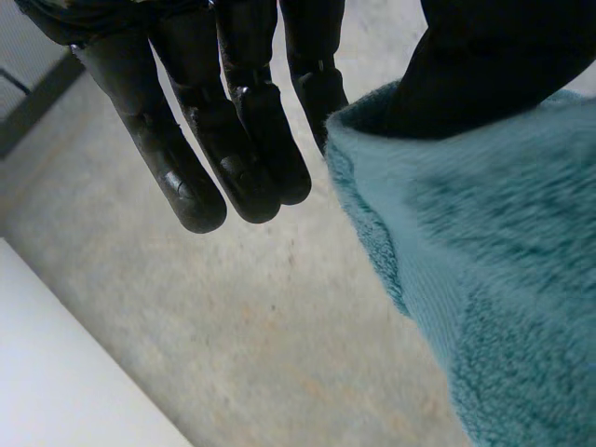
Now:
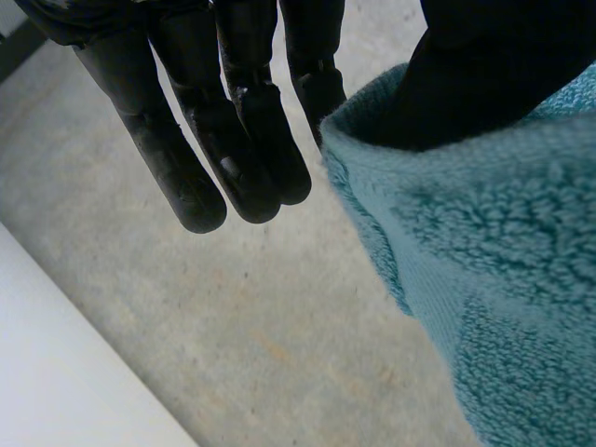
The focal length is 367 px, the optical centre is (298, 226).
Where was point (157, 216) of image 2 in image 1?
[180, 252]
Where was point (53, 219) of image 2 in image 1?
[79, 261]
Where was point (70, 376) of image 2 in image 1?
[101, 423]
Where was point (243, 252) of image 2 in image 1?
[269, 284]
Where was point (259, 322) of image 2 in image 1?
[290, 356]
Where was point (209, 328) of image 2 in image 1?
[238, 364]
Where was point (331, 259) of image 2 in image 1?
[360, 285]
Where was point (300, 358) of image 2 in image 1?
[335, 393]
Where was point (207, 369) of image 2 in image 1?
[239, 408]
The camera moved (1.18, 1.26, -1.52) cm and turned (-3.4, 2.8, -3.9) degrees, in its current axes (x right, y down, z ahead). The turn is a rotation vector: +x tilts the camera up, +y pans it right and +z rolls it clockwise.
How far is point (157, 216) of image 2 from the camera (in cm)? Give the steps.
In image 1: (180, 252)
Lens distortion: small
Corrected for the turn = (180, 252) rotated by (3.4, -2.8, 3.9) degrees = (159, 222)
Parallax in y = 222 - 216 = 6 px, too small to triangulate
Depth by eye ≈ 87.2 cm
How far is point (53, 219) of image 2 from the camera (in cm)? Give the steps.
In image 1: (79, 261)
Lens distortion: small
Corrected for the turn = (79, 261) rotated by (3.4, -2.8, 3.9) degrees = (53, 224)
Parallax in y = 224 - 219 = 5 px, too small to triangulate
Depth by eye ≈ 94.7 cm
